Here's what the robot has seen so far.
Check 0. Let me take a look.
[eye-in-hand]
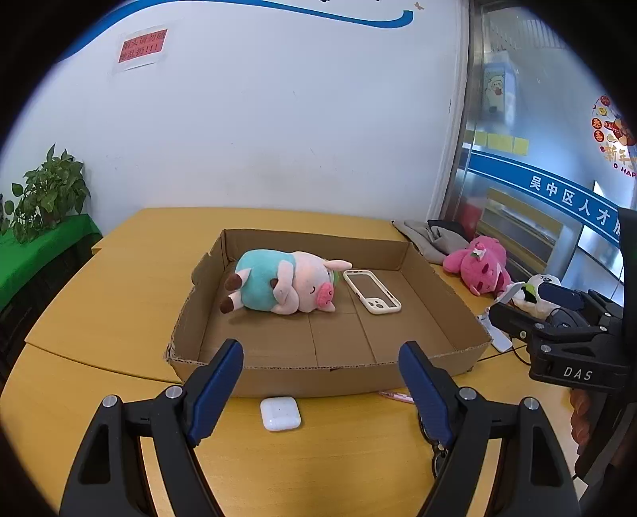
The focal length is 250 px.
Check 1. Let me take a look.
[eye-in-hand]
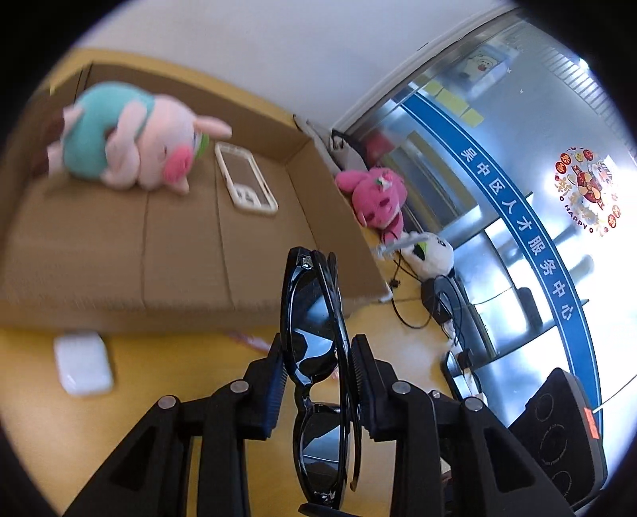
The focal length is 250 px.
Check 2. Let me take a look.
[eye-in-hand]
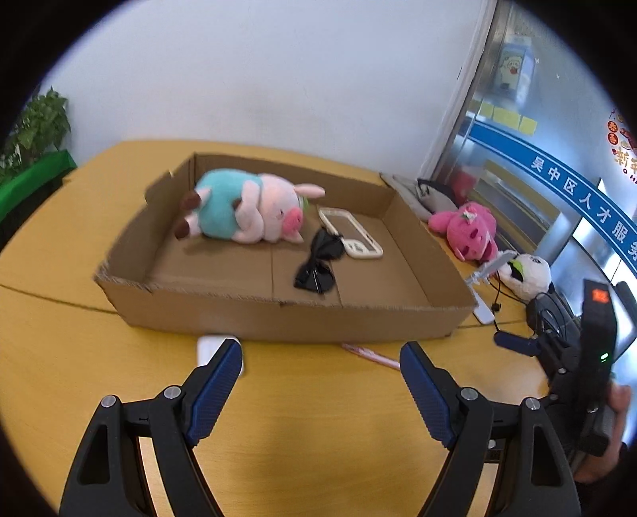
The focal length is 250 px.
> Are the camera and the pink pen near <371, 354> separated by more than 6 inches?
yep
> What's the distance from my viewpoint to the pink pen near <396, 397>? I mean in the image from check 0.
11.8 inches
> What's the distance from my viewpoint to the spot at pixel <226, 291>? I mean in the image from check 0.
17.2 inches
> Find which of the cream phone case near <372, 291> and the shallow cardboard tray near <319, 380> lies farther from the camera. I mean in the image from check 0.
the cream phone case
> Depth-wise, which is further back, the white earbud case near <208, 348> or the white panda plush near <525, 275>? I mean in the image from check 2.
the white panda plush
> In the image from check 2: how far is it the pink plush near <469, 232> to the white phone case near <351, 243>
13.2 inches
